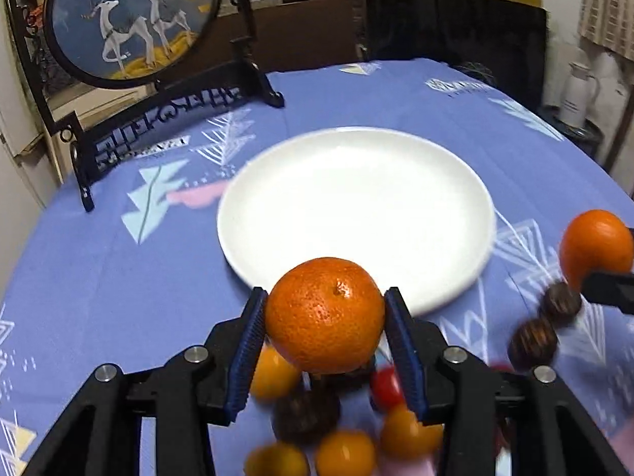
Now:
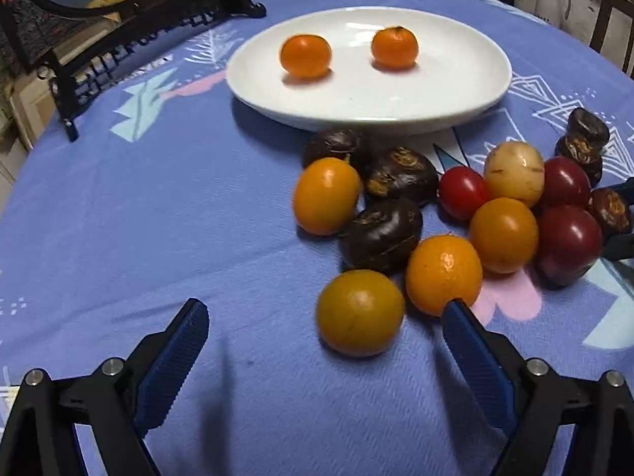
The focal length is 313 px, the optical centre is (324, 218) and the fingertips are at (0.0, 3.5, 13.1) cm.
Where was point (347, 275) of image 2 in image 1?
[270, 447]
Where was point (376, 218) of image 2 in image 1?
[301, 412]
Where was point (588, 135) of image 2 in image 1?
[555, 316]
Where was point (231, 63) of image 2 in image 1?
[229, 187]
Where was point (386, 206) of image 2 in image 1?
[314, 403]
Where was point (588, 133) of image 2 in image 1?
[556, 313]
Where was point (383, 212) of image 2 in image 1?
[308, 410]
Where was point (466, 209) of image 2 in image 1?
[387, 404]
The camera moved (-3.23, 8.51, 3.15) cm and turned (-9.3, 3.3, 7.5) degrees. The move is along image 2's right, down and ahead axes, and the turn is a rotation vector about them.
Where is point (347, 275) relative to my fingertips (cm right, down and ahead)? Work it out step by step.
Same point in image 1: (270, 447)
Lens distortion: too large to triangulate
Estimated depth ≈ 12.2 cm
Right of the camera = (x - centre x) * depth / focal length = (347 - 324) * 12.2 / 313 = 0.9 cm
Down from the camera = (y - centre y) * depth / focal length = (275 - 218) * 12.2 / 313 = 2.2 cm
From the fingertips = (right, down, depth) - fingertips = (0.9, 2.2, 12.2) - (0.0, 3.5, 13.1) = (0.9, -1.3, -0.9) cm
If I closed now, would that point be between the fingertips? maybe
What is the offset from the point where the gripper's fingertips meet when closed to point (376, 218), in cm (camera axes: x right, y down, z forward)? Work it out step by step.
Same point in image 1: (301, 412)
Lens distortion: too large to triangulate
Estimated depth ≈ 13.6 cm
Right of the camera = (x - centre x) * depth / focal length = (376 - 324) * 13.6 / 313 = 2.3 cm
Down from the camera = (y - centre y) * depth / focal length = (218 - 218) * 13.6 / 313 = 0.0 cm
From the fingertips = (right, down, depth) - fingertips = (2.3, 0.0, 13.6) - (0.0, 3.5, 13.1) = (2.3, -3.5, 0.5) cm
If I closed now, would that point be between the fingertips? no
